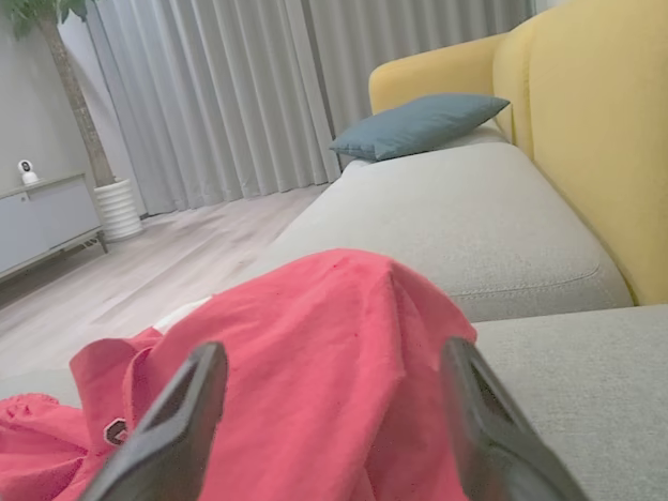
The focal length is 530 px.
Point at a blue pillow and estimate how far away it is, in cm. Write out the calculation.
Location: (404, 131)
Opposite edges: (345, 154), (493, 97)
Size in pixels = √((493 − 345)² + (154 − 97)²) = 159 px
Physical size ≈ 51.0 cm
Distance = focal length × physical size / size in pixels = 530 × 51.0 / 159 = 170.0 cm
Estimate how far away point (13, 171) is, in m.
3.023
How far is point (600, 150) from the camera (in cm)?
72.8
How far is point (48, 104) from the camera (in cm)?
334.9
